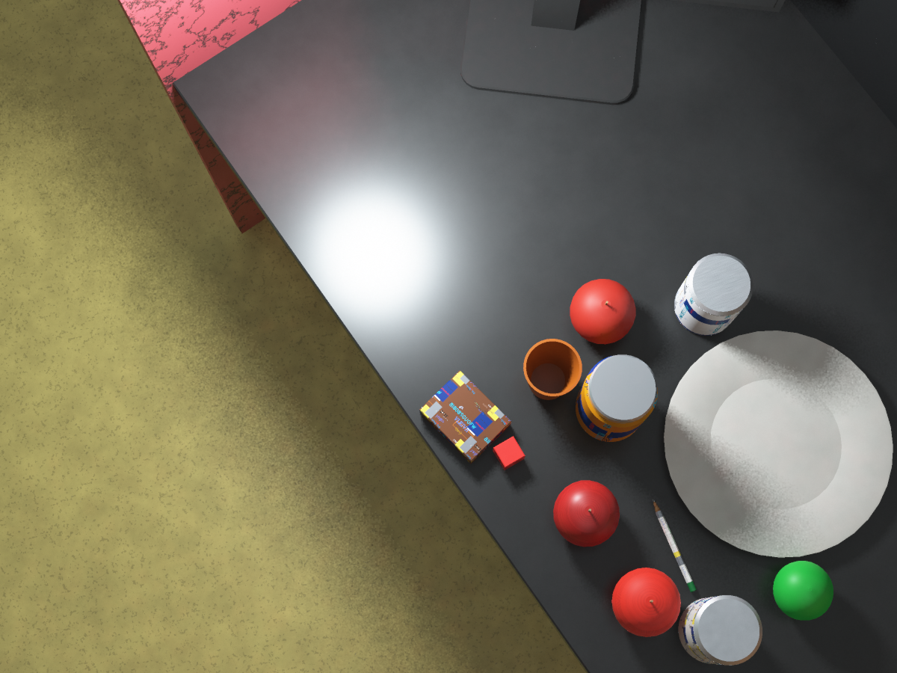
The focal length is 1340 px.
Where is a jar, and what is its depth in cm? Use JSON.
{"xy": [616, 398], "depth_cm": 147.2}
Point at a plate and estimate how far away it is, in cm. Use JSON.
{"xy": [778, 443], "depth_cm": 159.6}
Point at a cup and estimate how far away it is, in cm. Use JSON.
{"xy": [552, 369], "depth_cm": 161.6}
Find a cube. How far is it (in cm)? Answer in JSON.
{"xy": [508, 453], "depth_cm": 157.1}
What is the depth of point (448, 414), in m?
1.582
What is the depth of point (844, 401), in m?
1.601
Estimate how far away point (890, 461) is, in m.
1.578
